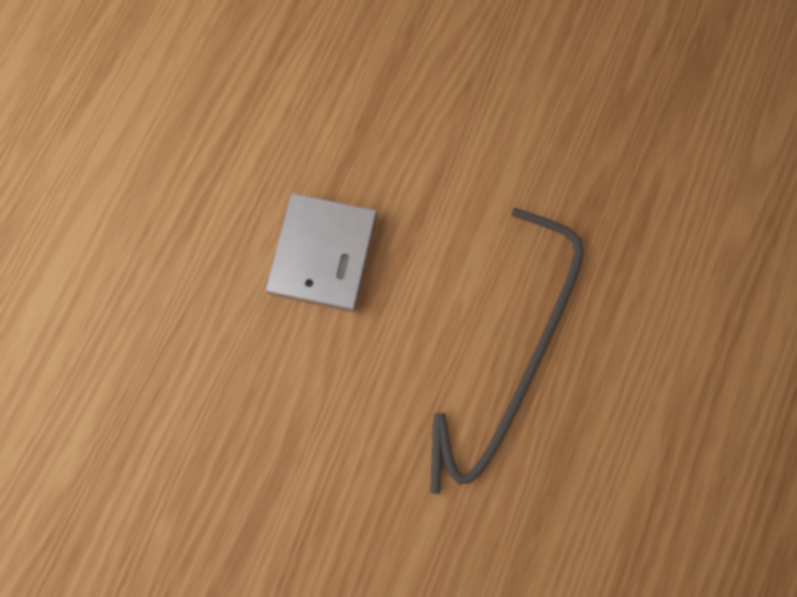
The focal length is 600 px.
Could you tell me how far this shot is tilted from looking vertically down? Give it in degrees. 11
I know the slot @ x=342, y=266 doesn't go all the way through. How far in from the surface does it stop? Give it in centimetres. 0.5
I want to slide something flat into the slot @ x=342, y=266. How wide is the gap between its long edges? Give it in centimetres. 0.5
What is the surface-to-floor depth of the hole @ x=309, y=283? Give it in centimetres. 1.0
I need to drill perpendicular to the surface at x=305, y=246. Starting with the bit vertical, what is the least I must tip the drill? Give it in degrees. 0
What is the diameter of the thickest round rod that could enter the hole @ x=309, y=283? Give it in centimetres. 0.5
